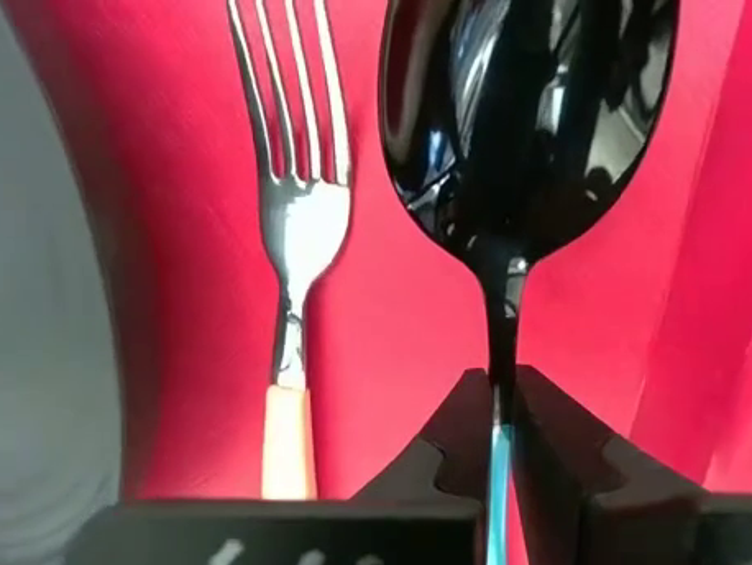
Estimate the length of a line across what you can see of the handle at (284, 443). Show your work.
Physical size: about 1.3 cm
Opposite edges: (263, 443), (312, 443)
Apparent size = 312 - 263 = 49 px
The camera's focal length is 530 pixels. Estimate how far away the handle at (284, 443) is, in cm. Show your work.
Distance = focal length * physical size / apparent size = 530 * 1.3 / 49 = 14.1 cm
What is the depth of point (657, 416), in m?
0.110
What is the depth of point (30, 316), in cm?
15.2
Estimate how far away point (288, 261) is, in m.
0.124
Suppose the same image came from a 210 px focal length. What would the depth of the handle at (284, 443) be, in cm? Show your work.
Distance = focal length * physical size / apparent size = 210 * 1.3 / 49 = 5.6 cm
